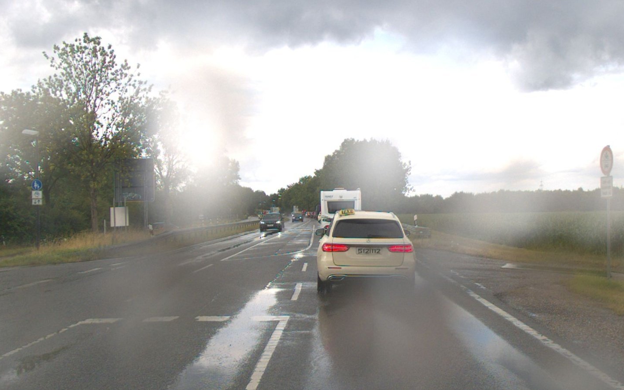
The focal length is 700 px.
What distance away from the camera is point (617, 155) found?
14.6 metres

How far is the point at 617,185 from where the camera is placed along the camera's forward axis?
1445 centimetres

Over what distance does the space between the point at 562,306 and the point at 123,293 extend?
825cm

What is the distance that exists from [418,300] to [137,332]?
16.2 feet

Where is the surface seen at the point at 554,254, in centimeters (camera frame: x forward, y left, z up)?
(2887, -1014, -238)

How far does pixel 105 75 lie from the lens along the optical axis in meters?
44.6

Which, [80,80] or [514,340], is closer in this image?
[514,340]

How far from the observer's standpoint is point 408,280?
1221 cm

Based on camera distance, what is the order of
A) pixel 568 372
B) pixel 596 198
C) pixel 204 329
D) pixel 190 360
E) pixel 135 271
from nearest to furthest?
pixel 568 372 → pixel 190 360 → pixel 204 329 → pixel 596 198 → pixel 135 271

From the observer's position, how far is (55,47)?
4375cm

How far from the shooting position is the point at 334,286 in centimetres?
1213

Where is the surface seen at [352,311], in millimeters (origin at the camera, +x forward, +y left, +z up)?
(10417, -603, -1658)

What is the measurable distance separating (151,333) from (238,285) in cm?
549

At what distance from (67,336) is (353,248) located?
5113mm

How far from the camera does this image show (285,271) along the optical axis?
58.2ft

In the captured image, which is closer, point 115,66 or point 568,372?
point 568,372

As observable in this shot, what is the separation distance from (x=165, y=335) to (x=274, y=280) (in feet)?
22.5

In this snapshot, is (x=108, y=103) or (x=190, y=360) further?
(x=108, y=103)

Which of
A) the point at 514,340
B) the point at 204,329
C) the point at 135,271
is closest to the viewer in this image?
the point at 514,340

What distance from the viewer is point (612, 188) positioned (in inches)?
577

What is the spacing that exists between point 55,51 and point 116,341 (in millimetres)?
38258

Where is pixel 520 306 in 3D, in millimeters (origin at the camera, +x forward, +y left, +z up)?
(11554, -3489, -1771)

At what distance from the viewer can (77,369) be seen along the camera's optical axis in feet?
22.8
